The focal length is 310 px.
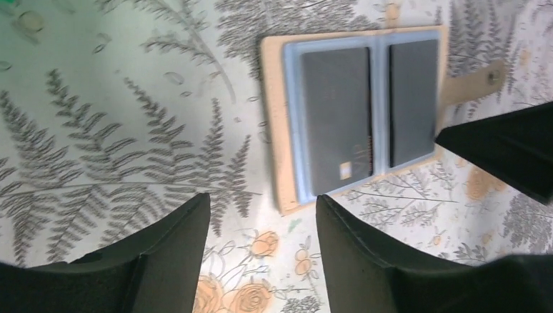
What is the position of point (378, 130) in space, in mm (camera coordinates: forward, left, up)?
(219, -72, 18)

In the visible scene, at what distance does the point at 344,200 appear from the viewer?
8.68 inches

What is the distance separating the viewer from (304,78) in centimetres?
18.3

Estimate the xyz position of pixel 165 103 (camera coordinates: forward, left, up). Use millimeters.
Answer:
(150, 55, 26)

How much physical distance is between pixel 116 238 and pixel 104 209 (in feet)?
0.054

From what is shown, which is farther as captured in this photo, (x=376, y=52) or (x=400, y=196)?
(x=400, y=196)

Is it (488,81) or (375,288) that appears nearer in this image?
(375,288)

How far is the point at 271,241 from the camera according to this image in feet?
0.644

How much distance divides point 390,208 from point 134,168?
7.54 inches

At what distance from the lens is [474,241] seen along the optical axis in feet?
1.054

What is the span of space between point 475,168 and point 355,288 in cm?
27.0

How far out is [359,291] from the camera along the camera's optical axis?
0.082m

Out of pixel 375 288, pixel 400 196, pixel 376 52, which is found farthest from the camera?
pixel 400 196

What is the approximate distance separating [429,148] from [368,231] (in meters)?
0.184

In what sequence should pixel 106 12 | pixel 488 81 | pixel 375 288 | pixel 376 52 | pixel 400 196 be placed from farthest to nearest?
pixel 488 81 → pixel 400 196 → pixel 376 52 → pixel 106 12 → pixel 375 288

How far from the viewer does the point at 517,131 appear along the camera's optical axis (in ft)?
0.658

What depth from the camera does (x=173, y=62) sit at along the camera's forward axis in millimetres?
148

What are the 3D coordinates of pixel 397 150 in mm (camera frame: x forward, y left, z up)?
(232, -91, 4)

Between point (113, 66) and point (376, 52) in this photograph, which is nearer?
point (113, 66)

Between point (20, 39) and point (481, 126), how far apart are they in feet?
0.863

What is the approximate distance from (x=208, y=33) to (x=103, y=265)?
12.3cm

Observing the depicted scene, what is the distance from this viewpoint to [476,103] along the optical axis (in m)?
0.276

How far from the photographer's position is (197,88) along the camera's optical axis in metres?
0.156
